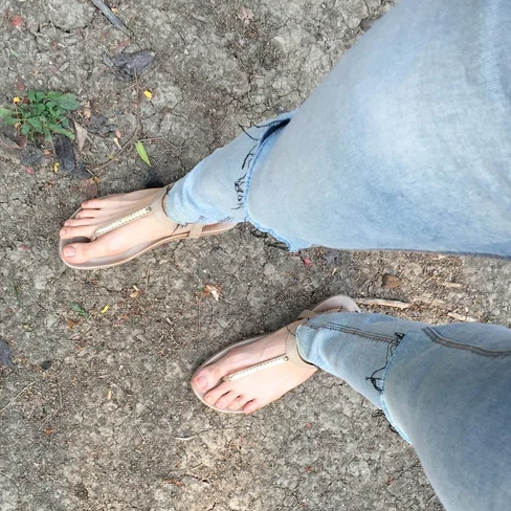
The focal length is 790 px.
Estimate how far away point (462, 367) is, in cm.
72.7
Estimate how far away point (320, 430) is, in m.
1.122
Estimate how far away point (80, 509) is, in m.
1.071
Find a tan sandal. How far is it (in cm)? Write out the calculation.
Pixel: (140, 248)
Opposite edges: (59, 252), (235, 223)
Size in the image = sqrt((235 - 59)^2 + (252 - 223)^2) = 178 px
Actual size: about 23.5 cm
Depth = focal length * actual size / size in the image = 790 * 23.5 / 178 = 104.3 cm
